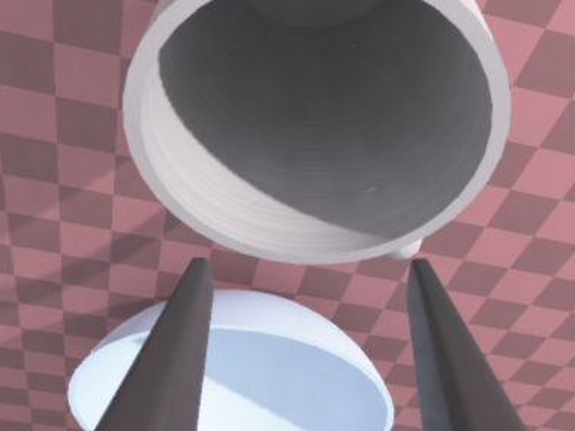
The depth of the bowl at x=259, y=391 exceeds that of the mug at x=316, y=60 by 18.3cm.
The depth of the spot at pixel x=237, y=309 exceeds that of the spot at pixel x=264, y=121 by 10.2cm.
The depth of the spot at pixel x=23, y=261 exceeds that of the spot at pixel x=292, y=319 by 3.9cm.
